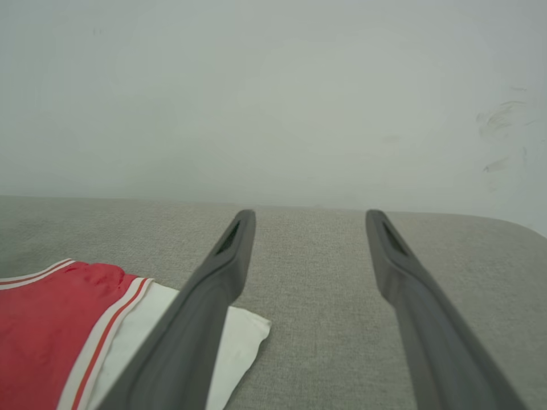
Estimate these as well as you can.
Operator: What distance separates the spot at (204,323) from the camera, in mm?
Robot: 70 mm
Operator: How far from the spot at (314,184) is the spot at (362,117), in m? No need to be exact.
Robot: 0.16 m
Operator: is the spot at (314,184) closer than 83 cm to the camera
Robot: Yes
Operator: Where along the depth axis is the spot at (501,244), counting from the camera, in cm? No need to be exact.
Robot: 31 cm
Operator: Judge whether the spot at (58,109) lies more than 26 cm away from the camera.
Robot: Yes
